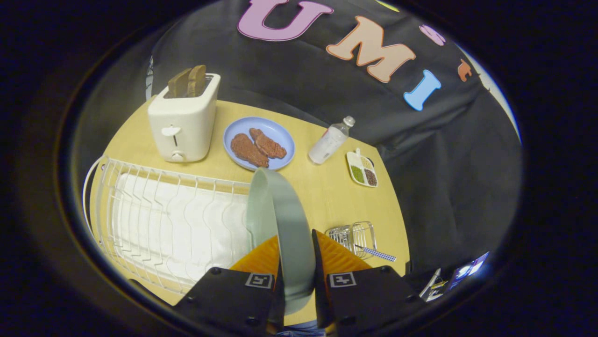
Q: I'd like the distance from the camera to the tabletop seen at <337, 196>. Report lengths in cm.
A: 44.3cm
Q: So how far is the point at <211, 247> from the tabletop seen at <337, 196>? Report lengths in cm.
A: 36.2cm
Q: Where along the depth axis is the point at <277, 171>, counting from the camera? Report lengths in cm.
A: 39.8cm
Q: Which is the far one, the point at <227, 91> or the point at <211, 247>?
A: the point at <227, 91>
Q: Does the point at <231, 218> lie farther from the camera than the point at <426, 231>? Write 1 for yes and 0 for no.
A: 0
